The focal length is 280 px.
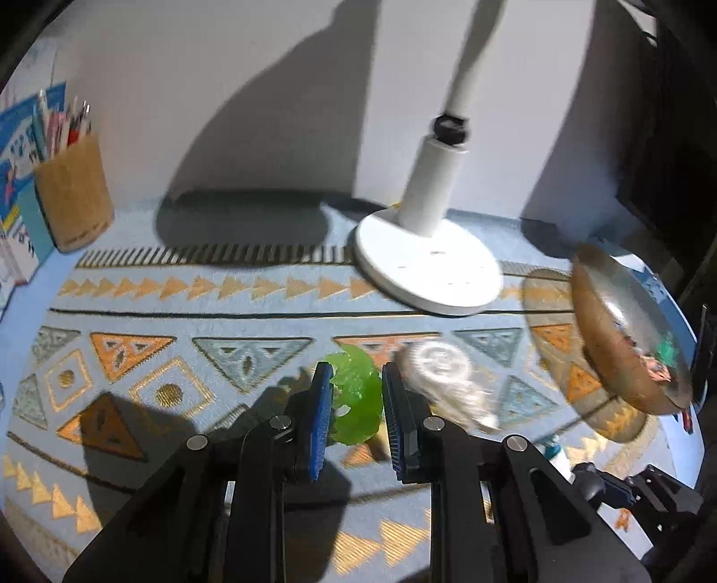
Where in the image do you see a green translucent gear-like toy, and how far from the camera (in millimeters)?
(355, 399), 112 millimeters

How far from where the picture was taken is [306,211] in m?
0.296

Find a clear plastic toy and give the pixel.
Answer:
[442,381]

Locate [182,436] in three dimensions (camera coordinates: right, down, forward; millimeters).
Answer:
(-98, 77, 118)

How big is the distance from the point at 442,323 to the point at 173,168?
330 millimetres

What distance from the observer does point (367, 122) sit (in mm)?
252

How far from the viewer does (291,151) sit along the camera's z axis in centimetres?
26.5

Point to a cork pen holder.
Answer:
(74, 193)

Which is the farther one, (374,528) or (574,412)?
(574,412)

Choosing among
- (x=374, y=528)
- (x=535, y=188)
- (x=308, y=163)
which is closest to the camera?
(x=374, y=528)

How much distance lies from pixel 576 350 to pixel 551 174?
0.886ft

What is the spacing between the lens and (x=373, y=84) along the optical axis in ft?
0.724

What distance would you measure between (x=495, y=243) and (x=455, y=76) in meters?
0.233

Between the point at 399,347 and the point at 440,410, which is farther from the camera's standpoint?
the point at 399,347

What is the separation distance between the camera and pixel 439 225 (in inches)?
10.83

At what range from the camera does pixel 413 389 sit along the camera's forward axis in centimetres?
15.6

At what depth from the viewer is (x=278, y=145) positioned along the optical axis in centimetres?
25.6

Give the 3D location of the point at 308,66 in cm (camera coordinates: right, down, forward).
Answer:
(-4.7, -23.0, 19.6)

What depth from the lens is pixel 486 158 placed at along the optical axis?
0.965 feet

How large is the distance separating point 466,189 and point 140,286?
385 millimetres
